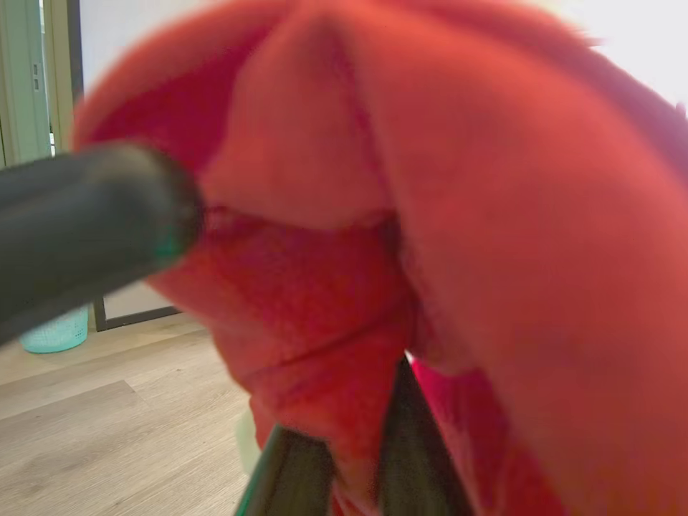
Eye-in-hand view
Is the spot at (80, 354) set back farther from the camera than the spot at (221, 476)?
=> yep
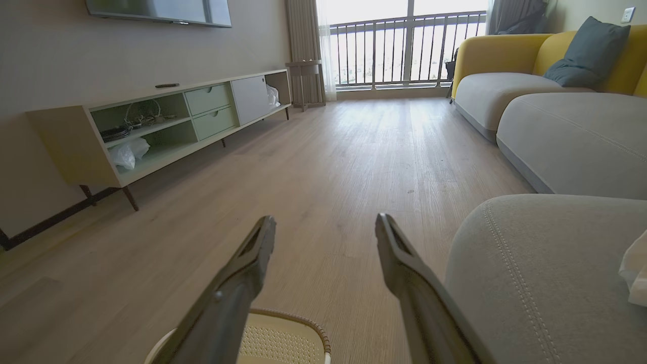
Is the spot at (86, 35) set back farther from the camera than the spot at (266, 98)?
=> nope
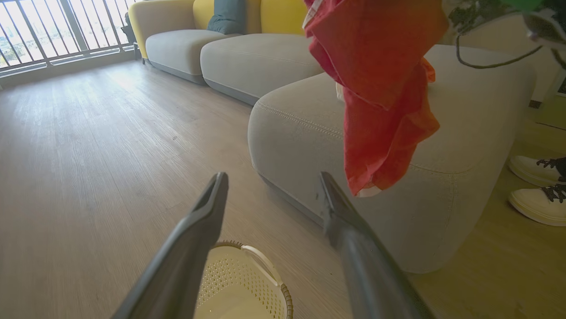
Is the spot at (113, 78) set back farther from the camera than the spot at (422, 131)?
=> yep
